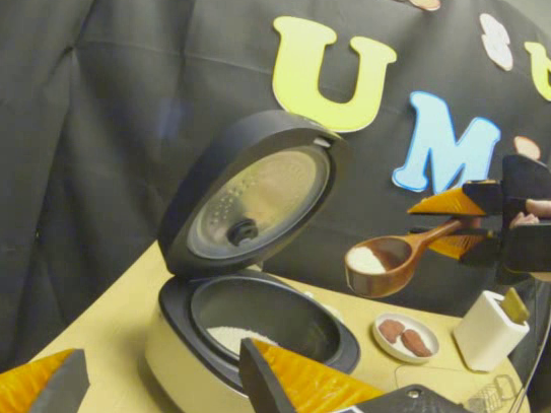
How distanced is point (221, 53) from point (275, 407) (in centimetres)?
90.5

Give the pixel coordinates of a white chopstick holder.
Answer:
(488, 328)

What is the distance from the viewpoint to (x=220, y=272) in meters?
0.476

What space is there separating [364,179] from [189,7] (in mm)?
751

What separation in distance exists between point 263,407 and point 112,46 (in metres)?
0.949

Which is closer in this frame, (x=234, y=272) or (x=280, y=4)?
(x=234, y=272)

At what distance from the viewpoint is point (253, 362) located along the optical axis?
128mm

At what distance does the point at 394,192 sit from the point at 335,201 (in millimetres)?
196

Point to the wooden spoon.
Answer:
(393, 263)

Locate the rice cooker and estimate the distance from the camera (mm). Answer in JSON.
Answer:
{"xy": [202, 390], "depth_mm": 313}

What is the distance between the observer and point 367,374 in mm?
603

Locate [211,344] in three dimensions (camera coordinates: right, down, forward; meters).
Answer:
(-0.060, 0.175, 0.328)

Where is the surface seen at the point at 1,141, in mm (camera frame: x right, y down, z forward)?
(-596, -170, 518)

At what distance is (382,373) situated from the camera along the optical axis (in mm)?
617

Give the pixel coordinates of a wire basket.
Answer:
(481,399)

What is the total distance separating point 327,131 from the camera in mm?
370

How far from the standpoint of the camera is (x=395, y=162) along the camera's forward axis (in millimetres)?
934

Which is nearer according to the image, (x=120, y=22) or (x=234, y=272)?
(x=234, y=272)

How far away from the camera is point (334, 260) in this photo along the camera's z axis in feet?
3.289

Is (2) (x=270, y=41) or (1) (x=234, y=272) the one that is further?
(2) (x=270, y=41)

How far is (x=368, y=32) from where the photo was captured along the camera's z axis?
82.5cm
